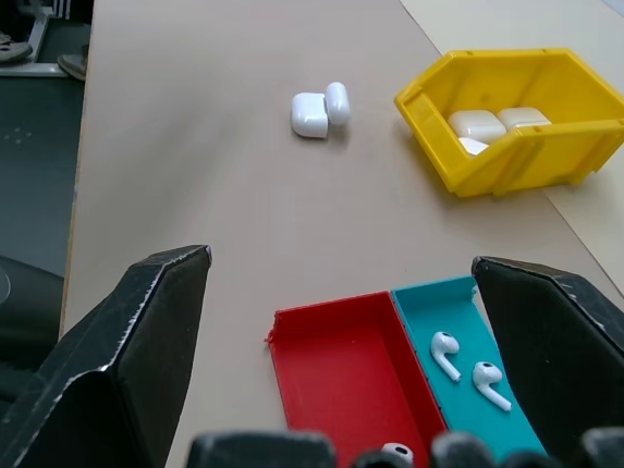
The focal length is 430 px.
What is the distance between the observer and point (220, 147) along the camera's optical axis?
350 mm

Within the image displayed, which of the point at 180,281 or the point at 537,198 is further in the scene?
the point at 537,198

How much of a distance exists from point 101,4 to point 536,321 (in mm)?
556

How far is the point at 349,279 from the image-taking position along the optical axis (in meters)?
0.28

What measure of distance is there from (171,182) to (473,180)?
0.734ft

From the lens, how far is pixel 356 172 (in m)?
0.35

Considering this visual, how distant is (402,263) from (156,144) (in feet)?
0.69

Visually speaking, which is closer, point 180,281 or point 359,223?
point 180,281

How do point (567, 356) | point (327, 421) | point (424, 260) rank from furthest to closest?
1. point (424, 260)
2. point (327, 421)
3. point (567, 356)

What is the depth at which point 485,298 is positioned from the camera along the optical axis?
9.7 centimetres

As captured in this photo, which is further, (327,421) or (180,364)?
(327,421)

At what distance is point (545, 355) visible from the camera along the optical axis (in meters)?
0.07

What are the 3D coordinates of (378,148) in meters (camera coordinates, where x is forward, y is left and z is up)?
(0.378, -0.058, 0.075)

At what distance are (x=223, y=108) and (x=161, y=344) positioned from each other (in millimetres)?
346

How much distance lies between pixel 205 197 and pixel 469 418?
221mm

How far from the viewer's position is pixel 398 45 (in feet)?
1.66

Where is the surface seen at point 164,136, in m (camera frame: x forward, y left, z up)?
(0.349, 0.119, 0.079)

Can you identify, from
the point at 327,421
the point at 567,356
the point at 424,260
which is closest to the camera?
the point at 567,356

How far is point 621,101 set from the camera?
0.35 m

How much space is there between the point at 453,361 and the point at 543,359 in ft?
0.63

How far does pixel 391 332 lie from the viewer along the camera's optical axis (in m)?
0.25

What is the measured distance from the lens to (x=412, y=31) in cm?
53.8

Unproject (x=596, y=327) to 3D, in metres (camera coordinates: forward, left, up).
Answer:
(0.064, -0.043, -0.014)
